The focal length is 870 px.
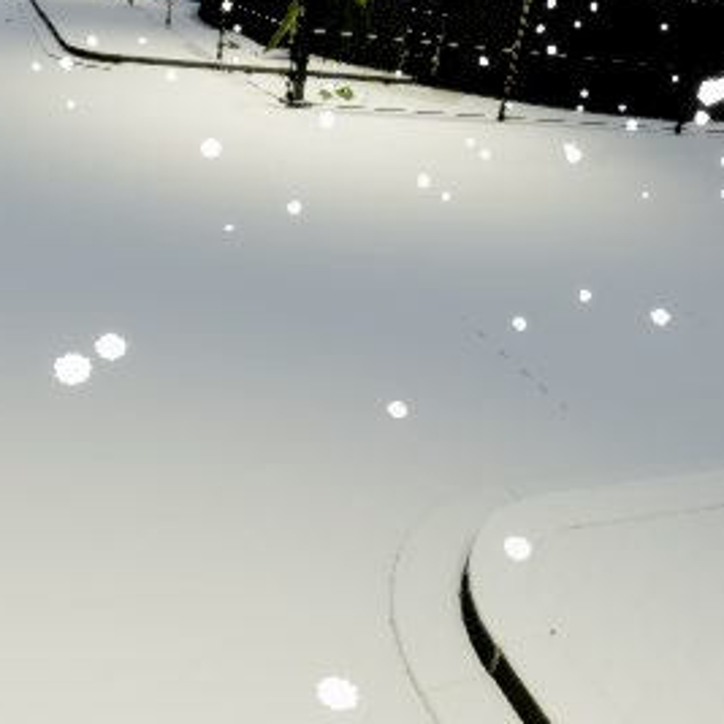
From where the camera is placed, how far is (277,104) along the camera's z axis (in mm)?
16467

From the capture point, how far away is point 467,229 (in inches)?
461

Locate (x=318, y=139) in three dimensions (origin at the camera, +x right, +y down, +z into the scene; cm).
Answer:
(-79, -395, 1487)

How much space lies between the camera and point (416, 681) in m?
4.65

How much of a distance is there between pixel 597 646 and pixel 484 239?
24.0 ft

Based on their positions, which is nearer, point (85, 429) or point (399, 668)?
point (399, 668)

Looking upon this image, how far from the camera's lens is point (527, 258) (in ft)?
36.2

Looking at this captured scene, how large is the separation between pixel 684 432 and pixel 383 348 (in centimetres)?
263

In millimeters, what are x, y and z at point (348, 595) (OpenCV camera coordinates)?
(-99, 1297, 5138)

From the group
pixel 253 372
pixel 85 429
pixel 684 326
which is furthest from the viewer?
pixel 684 326

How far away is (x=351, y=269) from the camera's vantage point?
966cm

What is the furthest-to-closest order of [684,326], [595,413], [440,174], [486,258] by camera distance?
[440,174] > [486,258] > [684,326] > [595,413]

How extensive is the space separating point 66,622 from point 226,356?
317cm

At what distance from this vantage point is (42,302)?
25.1ft

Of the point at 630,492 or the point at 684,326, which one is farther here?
the point at 684,326

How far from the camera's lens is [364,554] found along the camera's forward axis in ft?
18.0

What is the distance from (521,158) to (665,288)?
571 cm

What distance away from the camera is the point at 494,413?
7356 millimetres

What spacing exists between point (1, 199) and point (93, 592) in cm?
649

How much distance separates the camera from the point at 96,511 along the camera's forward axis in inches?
210

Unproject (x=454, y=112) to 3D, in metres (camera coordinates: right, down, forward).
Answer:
(1.96, -5.48, 18.56)

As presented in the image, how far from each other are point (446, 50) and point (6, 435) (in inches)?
688
